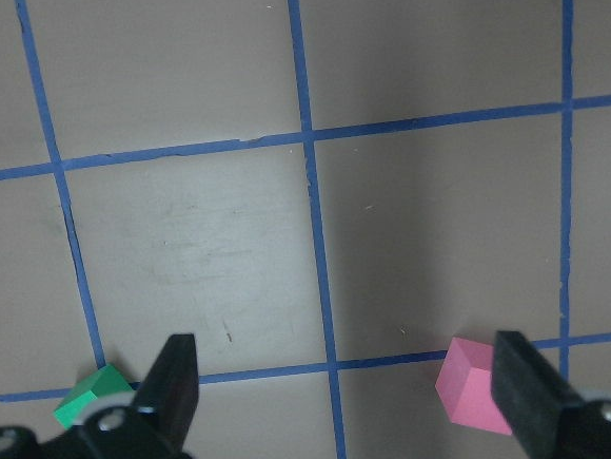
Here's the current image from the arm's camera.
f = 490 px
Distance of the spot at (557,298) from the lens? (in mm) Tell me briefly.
In camera coordinates, the spot at (557,298) has a depth of 489 mm.
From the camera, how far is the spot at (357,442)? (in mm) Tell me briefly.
Relative to the camera, the spot at (357,442) sits at a depth of 531 mm.
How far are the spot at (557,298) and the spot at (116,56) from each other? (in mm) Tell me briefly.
A string stretched from the spot at (557,298) to the spot at (116,56) would measure 477 mm.
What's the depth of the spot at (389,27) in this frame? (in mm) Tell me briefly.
Looking through the camera, the spot at (389,27) is about 429 mm away.
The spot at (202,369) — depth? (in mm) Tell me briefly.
In camera coordinates, the spot at (202,369) has a depth of 511 mm.
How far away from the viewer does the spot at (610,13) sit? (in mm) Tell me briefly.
The depth of the spot at (610,13) is 424 mm.
